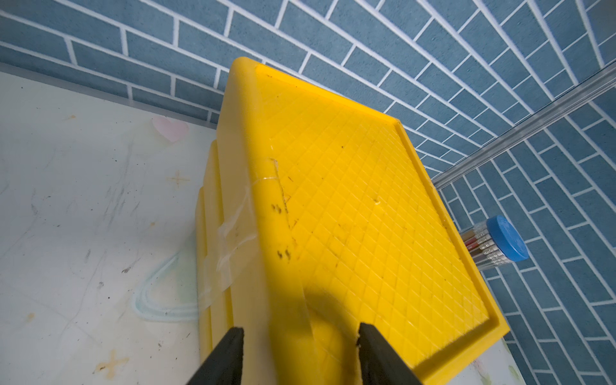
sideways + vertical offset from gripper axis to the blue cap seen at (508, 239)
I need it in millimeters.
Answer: right by 301mm and down by 93mm
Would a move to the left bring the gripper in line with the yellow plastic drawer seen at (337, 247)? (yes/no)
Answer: no
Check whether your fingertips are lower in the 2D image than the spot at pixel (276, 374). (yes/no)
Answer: no
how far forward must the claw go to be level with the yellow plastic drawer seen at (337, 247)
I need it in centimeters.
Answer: 3.4cm
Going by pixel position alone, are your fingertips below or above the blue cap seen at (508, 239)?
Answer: below
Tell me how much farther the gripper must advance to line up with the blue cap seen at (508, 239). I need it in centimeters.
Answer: 19.5cm
